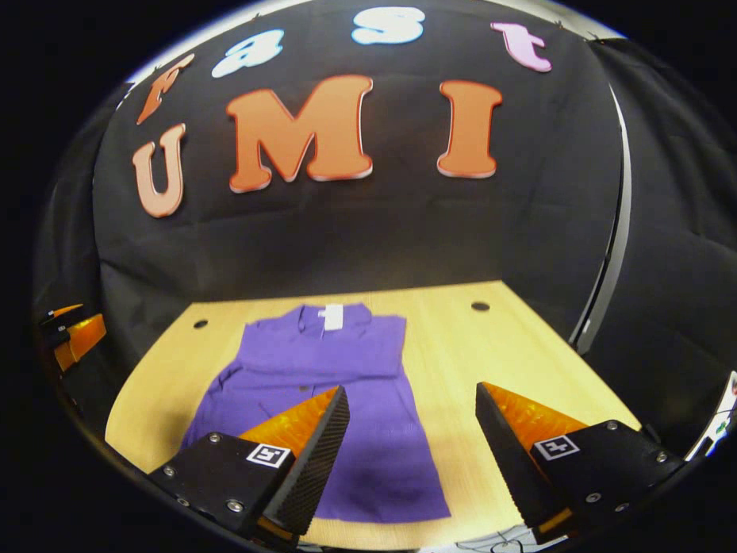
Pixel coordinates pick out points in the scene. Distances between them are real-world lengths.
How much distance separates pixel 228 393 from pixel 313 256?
450 millimetres

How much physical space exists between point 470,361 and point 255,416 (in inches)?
16.71

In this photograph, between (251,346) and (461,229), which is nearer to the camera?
(251,346)

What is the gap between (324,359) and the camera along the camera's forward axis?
0.469 metres

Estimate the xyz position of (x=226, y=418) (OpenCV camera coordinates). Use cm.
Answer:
(-25.4, 26.5, 31.7)

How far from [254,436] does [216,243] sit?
2.290 feet

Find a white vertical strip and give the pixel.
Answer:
(625,204)

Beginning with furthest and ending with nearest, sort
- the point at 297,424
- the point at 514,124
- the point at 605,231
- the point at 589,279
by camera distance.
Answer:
the point at 589,279 > the point at 605,231 > the point at 514,124 > the point at 297,424

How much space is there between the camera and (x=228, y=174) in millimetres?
517

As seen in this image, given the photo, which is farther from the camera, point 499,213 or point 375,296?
point 375,296

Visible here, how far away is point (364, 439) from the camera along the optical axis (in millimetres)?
301

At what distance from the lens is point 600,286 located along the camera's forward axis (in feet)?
2.137

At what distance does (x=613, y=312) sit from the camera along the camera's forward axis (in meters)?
0.592

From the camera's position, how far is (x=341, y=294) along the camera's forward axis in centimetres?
78.2

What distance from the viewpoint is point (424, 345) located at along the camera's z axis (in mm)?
530

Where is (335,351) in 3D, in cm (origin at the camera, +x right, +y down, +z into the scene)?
(-7.2, 17.6, 50.4)

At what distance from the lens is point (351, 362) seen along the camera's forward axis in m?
0.461

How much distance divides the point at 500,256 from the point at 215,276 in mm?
898
